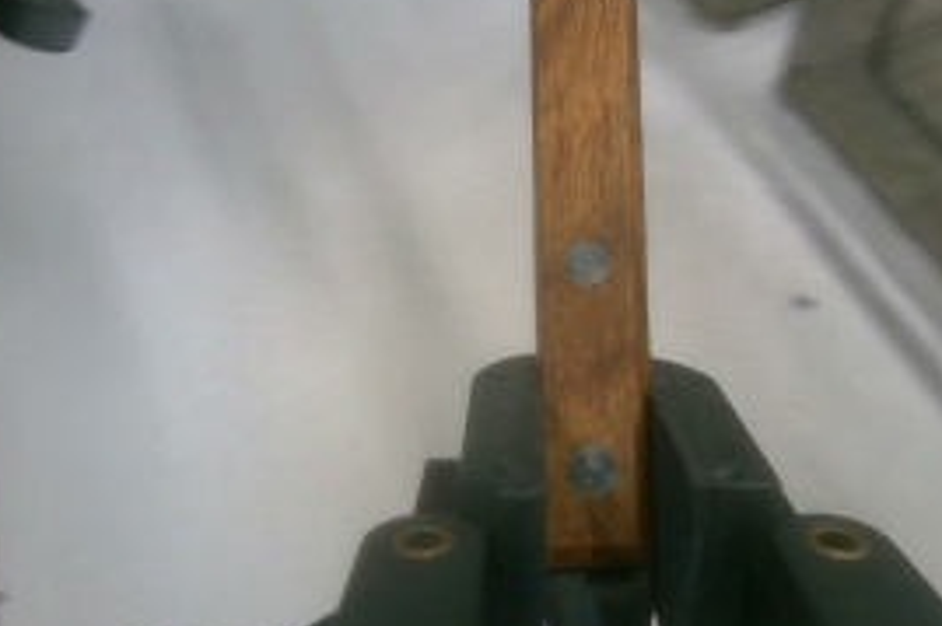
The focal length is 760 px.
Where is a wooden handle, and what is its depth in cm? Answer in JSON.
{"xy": [586, 61], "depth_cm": 9.2}
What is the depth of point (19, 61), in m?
0.247
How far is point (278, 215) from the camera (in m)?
0.216
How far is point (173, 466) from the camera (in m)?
0.181
